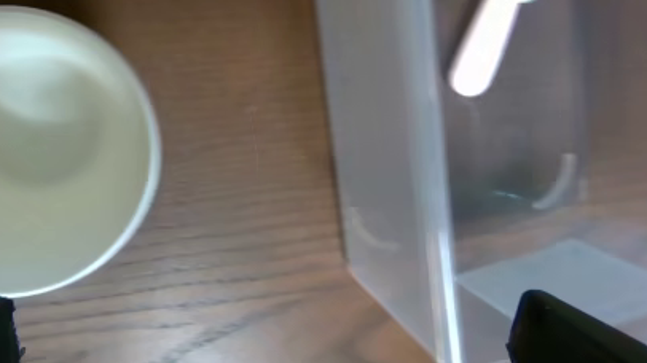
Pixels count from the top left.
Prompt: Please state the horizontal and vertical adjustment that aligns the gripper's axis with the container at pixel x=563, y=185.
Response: Right: 185 millimetres / down: 88 millimetres

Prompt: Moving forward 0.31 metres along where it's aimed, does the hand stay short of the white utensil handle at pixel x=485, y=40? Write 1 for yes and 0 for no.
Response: 0

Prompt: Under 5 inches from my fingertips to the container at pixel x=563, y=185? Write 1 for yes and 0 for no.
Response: 0

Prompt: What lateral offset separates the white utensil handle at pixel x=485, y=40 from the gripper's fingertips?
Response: Right: 119 millimetres

